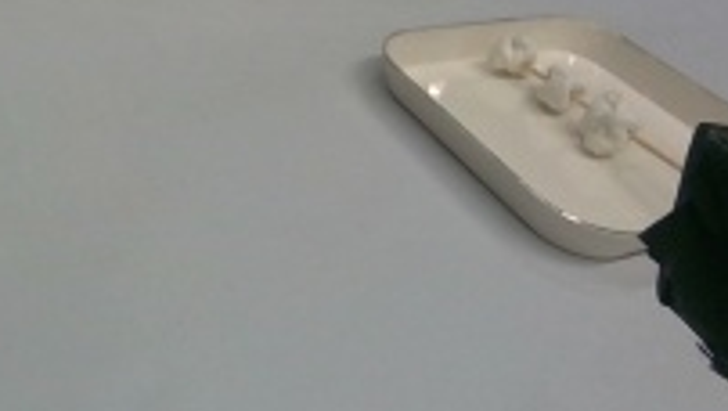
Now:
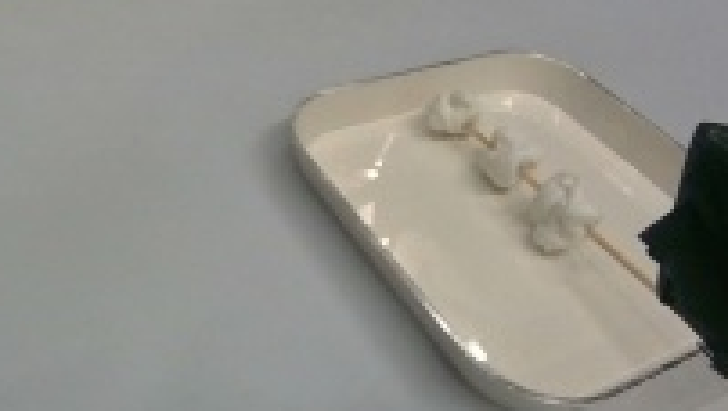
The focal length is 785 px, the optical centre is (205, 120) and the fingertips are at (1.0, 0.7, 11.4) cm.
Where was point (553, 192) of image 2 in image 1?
[600, 107]
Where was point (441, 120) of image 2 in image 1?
[503, 60]
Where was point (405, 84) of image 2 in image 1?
[472, 34]
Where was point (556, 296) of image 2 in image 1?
[606, 187]
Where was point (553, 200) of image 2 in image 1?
[600, 112]
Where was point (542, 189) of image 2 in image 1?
[590, 106]
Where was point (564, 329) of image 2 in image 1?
[613, 207]
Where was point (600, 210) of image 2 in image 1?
[640, 120]
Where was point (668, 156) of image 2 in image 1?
[694, 102]
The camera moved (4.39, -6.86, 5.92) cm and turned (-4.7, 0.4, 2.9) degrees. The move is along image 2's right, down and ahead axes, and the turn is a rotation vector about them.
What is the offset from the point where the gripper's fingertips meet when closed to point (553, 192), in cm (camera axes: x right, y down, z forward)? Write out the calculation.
Same point in image 1: (600, 107)
Lens distortion: small
Without the rotation = (600, 107) rotated by (4.7, -0.4, -2.9) degrees = (593, 23)
Parallax in y = 23 - 192 = -169 px
Pixels from centre = 23 - 120 = -97 px
Depth = (focal length × move down - pixels from centre × move ahead) / parallax = (785 × (-6.86) - (-97) × 5.92) / (-169) = (-5385.1 - (-574.24)) / (-169) = -4810.86 / (-169) = 28.5 cm
Right of the camera = (x - centre x) × depth / focal length = (553 - 205) × 28.5 / 785 = 12.6 cm
Down from the camera = (y - centre y) × depth / focal length = (192 - 120) × 28.5 / 785 = 2.6 cm
From the fingertips = (right, down, depth) - fingertips = (12.6, 2.6, 28.5) - (1.0, 0.7, 11.4) = (11.6, 1.9, 17.1) cm
Between the fingers? no
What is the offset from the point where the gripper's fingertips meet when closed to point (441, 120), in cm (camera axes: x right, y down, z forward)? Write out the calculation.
Same point in image 1: (503, 60)
Lens distortion: small
Without the rotation = (503, 60) rotated by (4.7, -0.4, -2.9) degrees = (495, -20)
Parallax in y = -20 - 120 = -140 px
Pixels from centre = -20 - 120 = -140 px
Depth = (focal length × move down - pixels from centre × move ahead) / parallax = (785 × (-6.86) - (-140) × 5.92) / (-140) = (-5385.1 - (-828.8)) / (-140) = -4556.3 / (-140) = 32.5 cm
Right of the camera = (x - centre x) × depth / focal length = (441 - 205) × 32.5 / 785 = 9.8 cm
Down from the camera = (y - centre y) × depth / focal length = (120 - 120) × 32.5 / 785 = 0.0 cm
From the fingertips = (right, down, depth) - fingertips = (9.8, 0.0, 32.5) - (1.0, 0.7, 11.4) = (8.8, -0.7, 21.1) cm
Between the fingers? no
